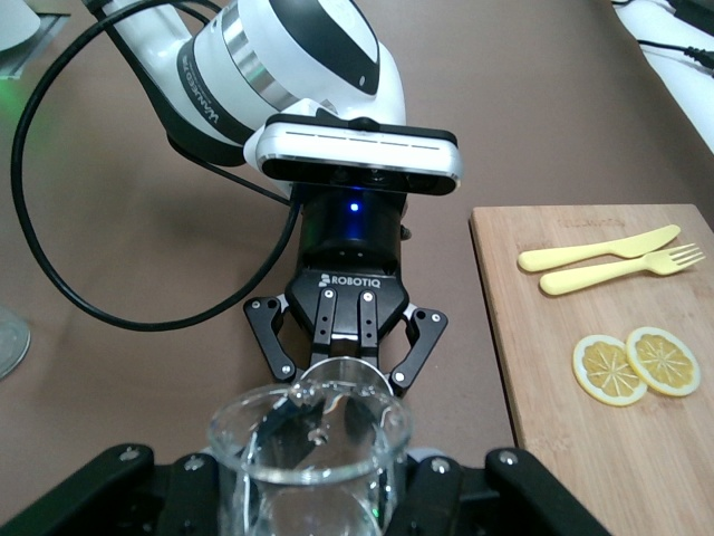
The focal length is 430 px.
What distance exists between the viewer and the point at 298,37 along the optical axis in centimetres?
24.9

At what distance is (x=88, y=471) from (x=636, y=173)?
581mm

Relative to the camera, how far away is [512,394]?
34.0 cm

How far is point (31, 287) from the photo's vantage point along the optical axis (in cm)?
41.6

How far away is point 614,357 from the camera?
13.75 inches

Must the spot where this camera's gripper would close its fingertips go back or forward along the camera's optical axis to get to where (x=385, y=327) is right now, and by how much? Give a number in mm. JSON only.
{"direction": "forward", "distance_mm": 97}

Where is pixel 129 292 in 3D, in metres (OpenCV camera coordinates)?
(-0.221, 0.021, 0.413)

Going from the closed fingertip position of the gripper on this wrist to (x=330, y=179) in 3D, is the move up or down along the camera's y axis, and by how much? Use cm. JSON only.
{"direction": "up", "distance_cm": 11.2}

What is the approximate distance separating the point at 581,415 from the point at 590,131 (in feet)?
1.258

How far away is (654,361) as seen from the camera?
0.345 meters

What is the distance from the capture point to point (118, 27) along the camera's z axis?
28.2 centimetres

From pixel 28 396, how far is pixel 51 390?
0.018 metres

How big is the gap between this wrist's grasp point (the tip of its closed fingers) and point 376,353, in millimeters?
92

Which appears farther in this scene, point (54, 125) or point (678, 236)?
point (54, 125)

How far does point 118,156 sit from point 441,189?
0.445 meters

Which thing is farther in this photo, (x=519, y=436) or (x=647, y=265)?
(x=647, y=265)

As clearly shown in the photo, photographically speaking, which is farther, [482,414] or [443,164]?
[482,414]

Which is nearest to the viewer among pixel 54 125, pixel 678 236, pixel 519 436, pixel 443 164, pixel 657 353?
pixel 443 164

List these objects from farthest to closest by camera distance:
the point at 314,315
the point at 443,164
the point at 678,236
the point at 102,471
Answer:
the point at 678,236 → the point at 314,315 → the point at 443,164 → the point at 102,471

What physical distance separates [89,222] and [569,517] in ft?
1.687

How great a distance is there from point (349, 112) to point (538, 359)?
0.244 m

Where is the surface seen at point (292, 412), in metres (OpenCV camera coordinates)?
(-0.021, 0.045, 0.135)

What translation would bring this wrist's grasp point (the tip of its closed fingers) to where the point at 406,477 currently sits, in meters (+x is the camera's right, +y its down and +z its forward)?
(0.024, -0.003, -0.047)

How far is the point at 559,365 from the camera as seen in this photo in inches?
13.76

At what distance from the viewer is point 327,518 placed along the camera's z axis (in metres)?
0.097

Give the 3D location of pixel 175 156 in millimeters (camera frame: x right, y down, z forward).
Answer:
(-224, -137, 523)

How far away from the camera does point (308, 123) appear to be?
0.793 feet
